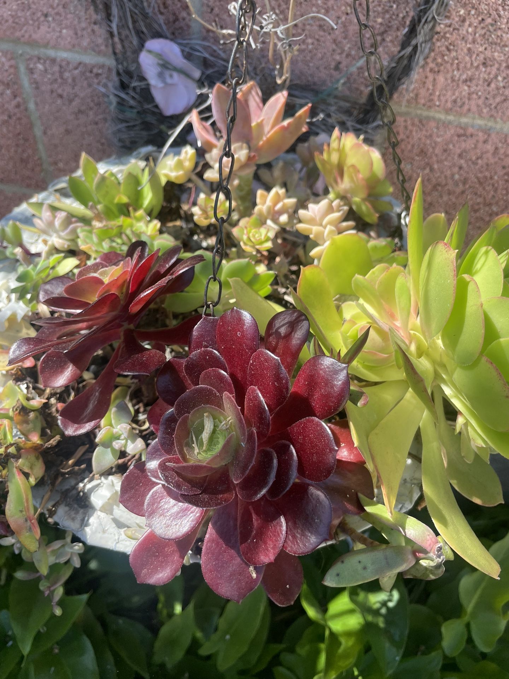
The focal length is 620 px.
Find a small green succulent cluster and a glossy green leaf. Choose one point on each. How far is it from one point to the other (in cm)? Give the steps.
Small green succulent cluster: at (116, 434), depth ≈ 39.7 cm
Glossy green leaf: at (449, 504), depth ≈ 35.7 cm
Offset across the image ≈ 20.4 cm
Depth offset = 39.7 − 35.7 = 4.0 cm
Straight-line distance = √(offset across the image² + depth offset²) = √(20.4² + 4.0²) = 20.8 cm
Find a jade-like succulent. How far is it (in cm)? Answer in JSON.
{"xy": [355, 174], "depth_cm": 47.8}
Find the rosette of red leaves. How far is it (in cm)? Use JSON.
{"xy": [240, 457], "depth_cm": 30.9}
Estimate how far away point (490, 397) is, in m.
0.331
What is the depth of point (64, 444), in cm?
43.7
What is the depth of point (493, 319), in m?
0.342
